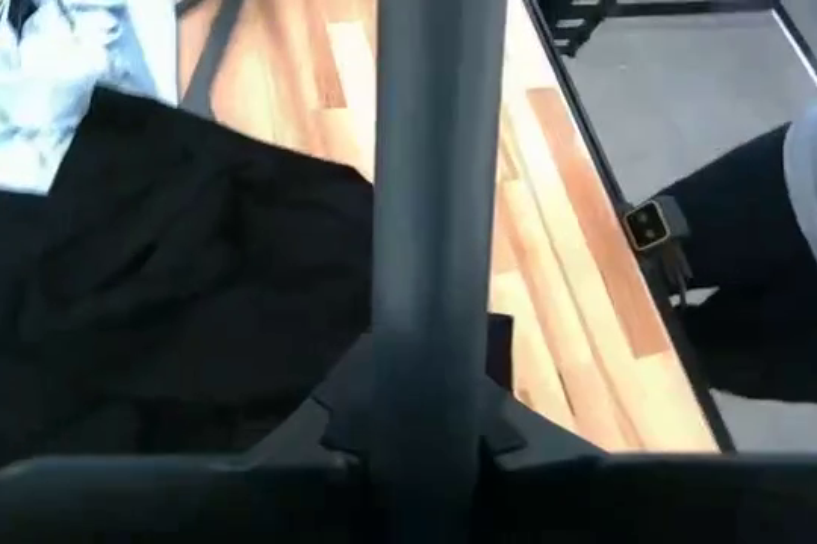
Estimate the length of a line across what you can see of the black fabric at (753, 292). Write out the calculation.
Physical size ≈ 33.4 cm
Endpoints: (718, 158), (782, 399)
Apparent size = √((782 − 718)² + (399 − 158)²) = 249 px
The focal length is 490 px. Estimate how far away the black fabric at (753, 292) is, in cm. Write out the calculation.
Depth = focal length × physical size / apparent size = 490 × 33.4 / 249 = 65.7 cm
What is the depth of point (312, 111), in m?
0.528
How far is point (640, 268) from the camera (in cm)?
53.1
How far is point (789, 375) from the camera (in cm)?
62.0
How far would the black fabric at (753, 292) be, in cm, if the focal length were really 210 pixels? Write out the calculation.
Depth = focal length × physical size / apparent size = 210 × 33.4 / 249 = 28.2 cm
